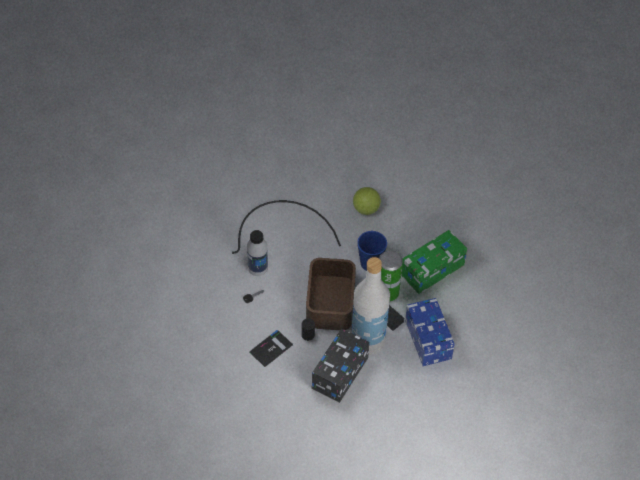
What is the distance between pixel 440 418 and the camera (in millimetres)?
2919

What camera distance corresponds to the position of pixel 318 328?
3.05m

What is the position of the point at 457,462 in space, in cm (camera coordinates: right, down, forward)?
(28.9, 46.8, 285.9)

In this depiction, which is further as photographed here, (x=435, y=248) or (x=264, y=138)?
(x=264, y=138)

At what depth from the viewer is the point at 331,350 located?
2.93 meters

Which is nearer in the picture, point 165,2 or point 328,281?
point 328,281

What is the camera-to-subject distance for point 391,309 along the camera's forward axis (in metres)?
3.06

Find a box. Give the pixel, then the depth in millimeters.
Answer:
(340,365), 2911 millimeters

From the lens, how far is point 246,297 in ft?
10.14

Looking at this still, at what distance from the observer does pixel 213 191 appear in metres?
3.27

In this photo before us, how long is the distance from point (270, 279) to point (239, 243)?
12.3cm

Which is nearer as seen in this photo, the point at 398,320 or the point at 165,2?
the point at 398,320

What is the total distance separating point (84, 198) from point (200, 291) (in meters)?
0.39

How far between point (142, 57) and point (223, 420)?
108.7cm

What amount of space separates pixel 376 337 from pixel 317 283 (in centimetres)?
23.4

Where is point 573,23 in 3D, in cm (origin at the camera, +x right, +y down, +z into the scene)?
(67.5, -57.6, 361.6)

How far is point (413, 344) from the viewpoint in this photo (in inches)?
119.16

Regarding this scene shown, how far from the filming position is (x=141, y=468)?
9.321 feet
